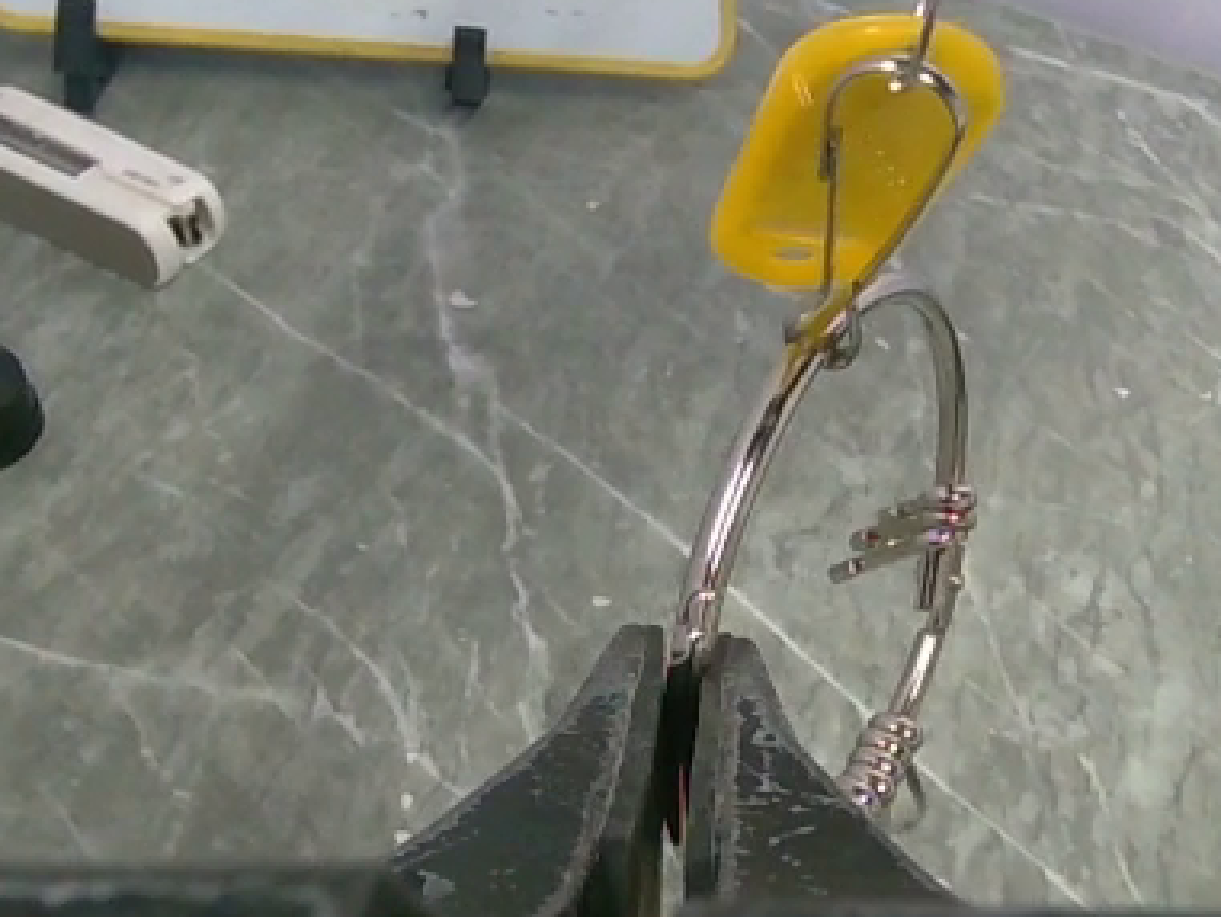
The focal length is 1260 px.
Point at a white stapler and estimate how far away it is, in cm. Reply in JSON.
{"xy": [33, 165], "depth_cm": 42.8}
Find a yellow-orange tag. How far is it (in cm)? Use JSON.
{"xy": [895, 133], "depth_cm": 12.1}
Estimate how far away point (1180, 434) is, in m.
0.471
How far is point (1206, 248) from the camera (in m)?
0.546
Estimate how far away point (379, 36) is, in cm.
50.3
